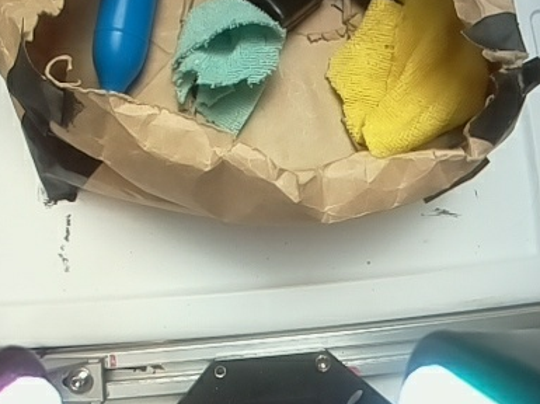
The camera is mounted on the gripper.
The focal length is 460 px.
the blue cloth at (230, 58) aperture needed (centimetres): 5.6
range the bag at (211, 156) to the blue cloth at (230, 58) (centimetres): 11.0
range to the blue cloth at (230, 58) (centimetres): 26.6
